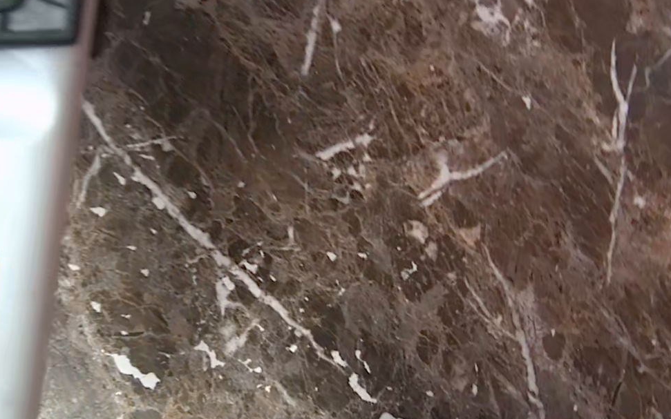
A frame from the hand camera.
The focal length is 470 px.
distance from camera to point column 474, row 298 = 30.4cm
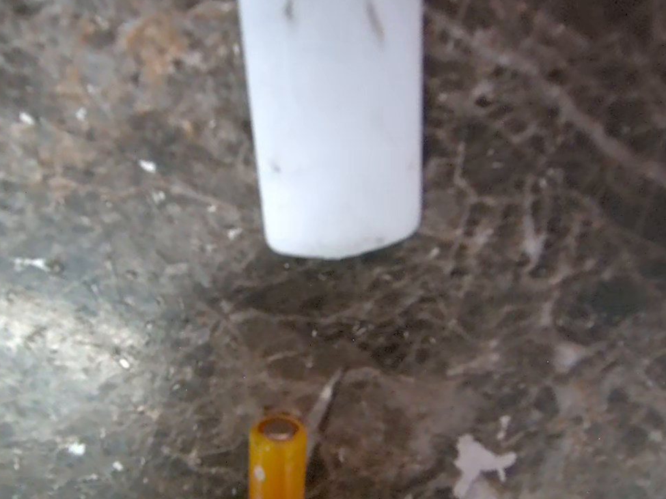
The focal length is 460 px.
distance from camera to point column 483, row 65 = 7.9cm
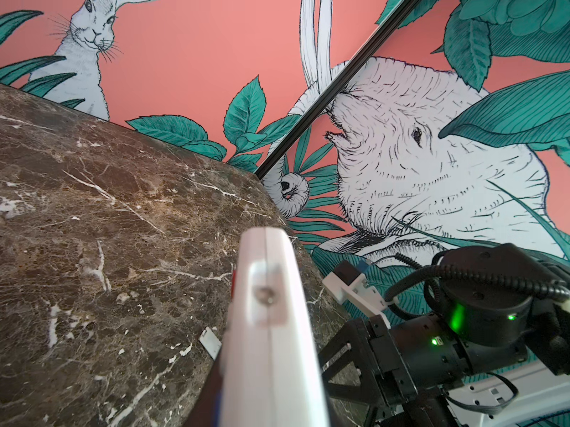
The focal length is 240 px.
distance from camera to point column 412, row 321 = 27.1cm
